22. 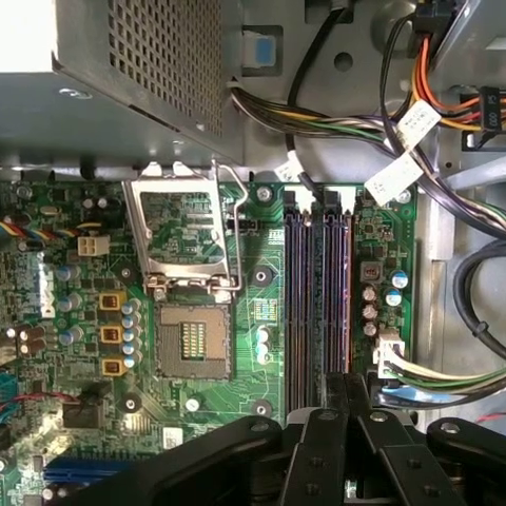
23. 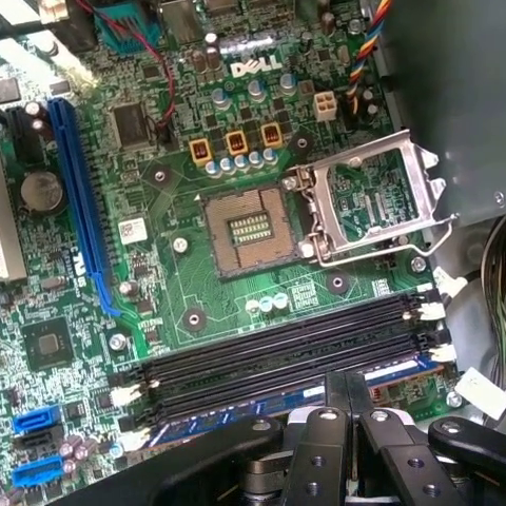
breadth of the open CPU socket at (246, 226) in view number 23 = 1.6 inches
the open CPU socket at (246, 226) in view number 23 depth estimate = 8.4 inches
